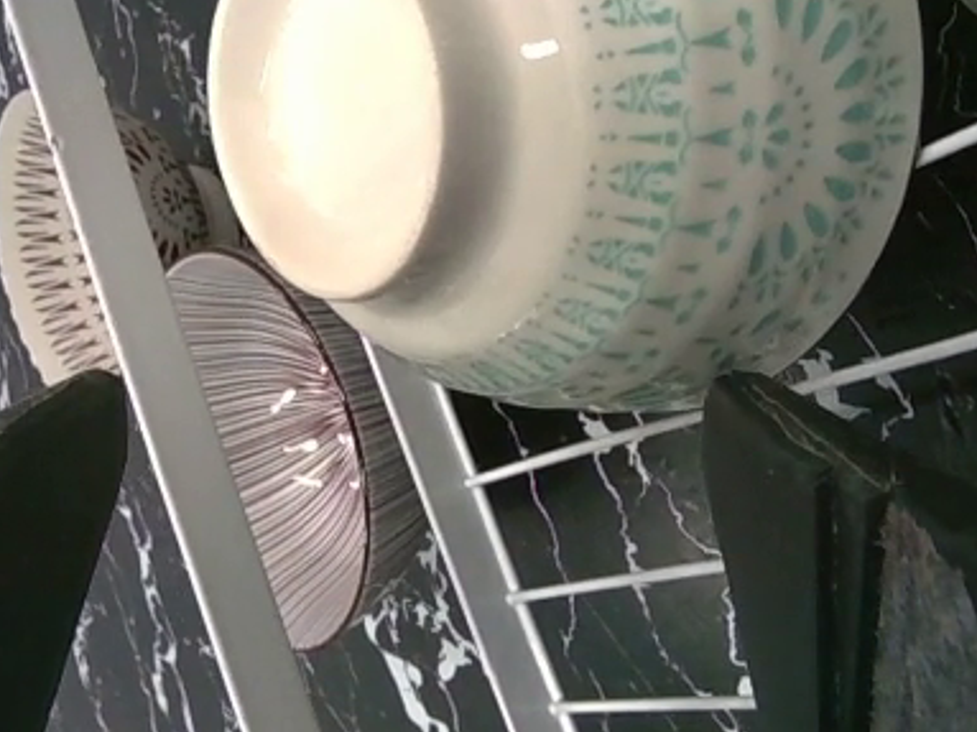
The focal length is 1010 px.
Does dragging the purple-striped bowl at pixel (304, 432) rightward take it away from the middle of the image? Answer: no
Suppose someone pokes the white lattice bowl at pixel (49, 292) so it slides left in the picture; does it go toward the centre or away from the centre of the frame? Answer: away from the centre
